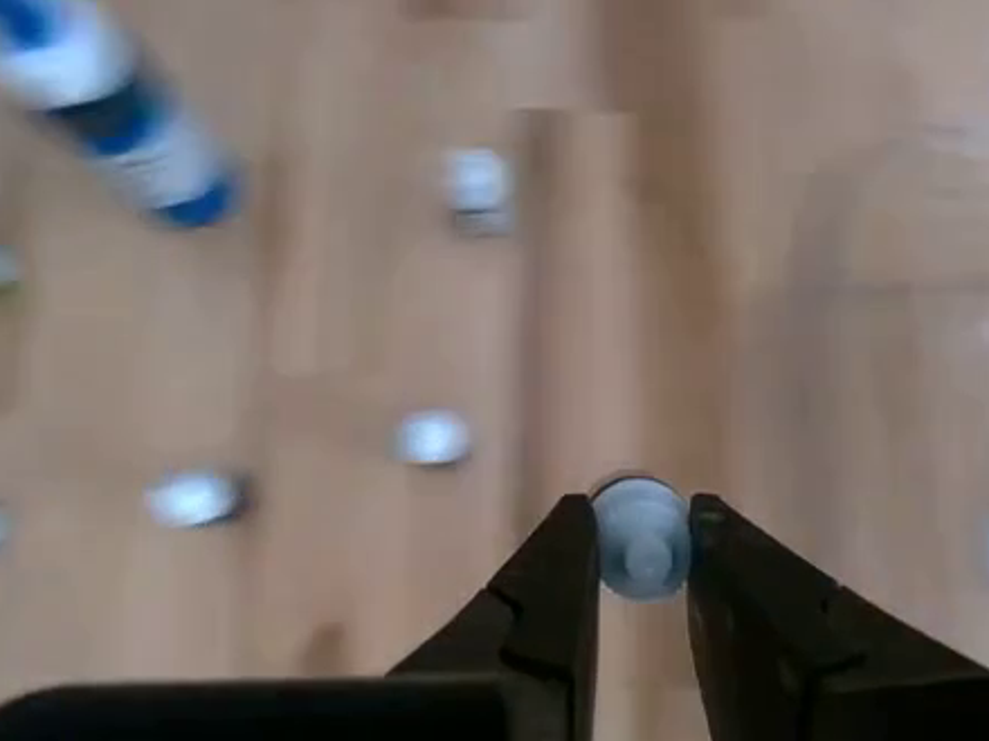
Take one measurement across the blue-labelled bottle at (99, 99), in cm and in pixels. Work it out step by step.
Actual size ~ 3.2 cm
Edge pixels: (68, 134), (140, 54)
Apparent size = sqrt((140 - 68)**2 + (134 - 54)**2) = 108 px
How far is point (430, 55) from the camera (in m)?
0.30
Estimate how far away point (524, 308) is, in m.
0.29
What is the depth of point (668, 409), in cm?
28.4
